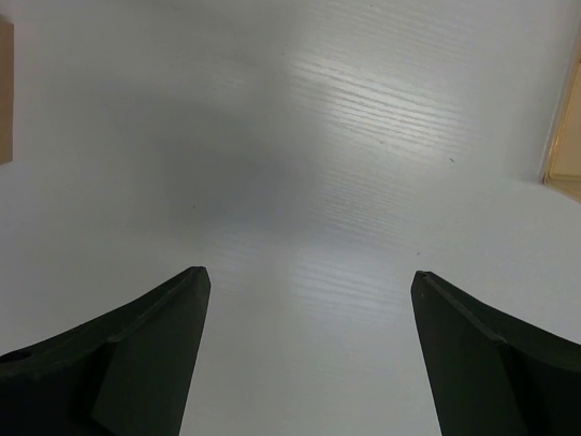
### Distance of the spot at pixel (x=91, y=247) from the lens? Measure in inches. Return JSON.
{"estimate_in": 10.6}

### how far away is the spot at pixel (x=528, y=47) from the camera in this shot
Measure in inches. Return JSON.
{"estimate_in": 9.4}

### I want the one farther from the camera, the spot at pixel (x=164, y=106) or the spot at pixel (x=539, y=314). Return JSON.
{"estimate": "spot at pixel (x=539, y=314)"}

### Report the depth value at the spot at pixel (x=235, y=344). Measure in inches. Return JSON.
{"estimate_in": 11.7}

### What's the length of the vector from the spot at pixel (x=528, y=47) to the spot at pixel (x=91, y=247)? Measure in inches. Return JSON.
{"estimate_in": 11.5}

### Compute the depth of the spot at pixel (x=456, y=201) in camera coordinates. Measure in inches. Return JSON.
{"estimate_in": 10.6}

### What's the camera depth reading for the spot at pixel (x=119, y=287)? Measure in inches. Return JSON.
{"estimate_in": 11.0}

